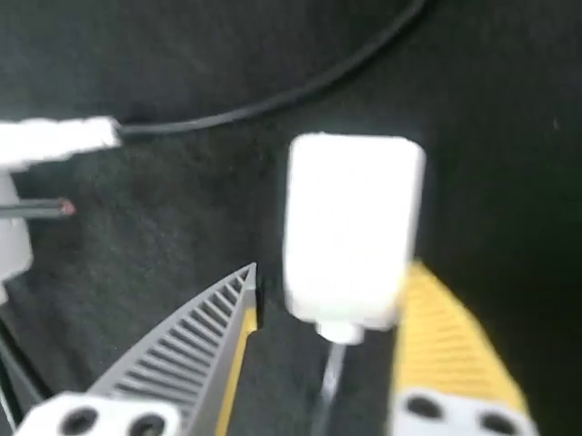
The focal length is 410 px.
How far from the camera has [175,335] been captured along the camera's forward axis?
9.6 centimetres

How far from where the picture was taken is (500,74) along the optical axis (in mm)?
114

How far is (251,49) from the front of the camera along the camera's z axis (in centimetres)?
12.0

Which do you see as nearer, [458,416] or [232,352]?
[458,416]

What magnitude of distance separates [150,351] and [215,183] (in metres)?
0.056

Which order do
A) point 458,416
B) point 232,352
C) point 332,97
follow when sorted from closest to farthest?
point 458,416 < point 232,352 < point 332,97

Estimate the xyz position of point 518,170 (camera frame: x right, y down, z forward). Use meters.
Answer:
(0.065, -0.014, 0.117)

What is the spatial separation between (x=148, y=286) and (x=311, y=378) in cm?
6.1

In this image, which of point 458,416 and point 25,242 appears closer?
point 458,416

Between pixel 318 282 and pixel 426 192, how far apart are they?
4.2cm

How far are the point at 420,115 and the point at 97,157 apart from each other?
10.1 centimetres

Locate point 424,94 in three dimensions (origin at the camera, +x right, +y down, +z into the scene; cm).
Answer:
(3.8, -3.6, 11.7)

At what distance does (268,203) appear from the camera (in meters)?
0.128

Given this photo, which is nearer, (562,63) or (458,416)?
(458,416)

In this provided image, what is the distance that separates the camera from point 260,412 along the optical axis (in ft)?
0.453

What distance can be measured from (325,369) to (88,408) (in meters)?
0.078

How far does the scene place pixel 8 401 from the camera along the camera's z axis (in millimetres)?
149

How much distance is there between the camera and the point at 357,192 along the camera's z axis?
0.108 meters

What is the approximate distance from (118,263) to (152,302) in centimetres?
1.7

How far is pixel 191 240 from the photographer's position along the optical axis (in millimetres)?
133

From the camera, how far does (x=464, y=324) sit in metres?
0.099

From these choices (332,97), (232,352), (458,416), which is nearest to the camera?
(458,416)

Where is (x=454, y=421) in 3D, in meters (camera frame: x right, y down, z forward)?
(0.028, 0.035, 0.071)
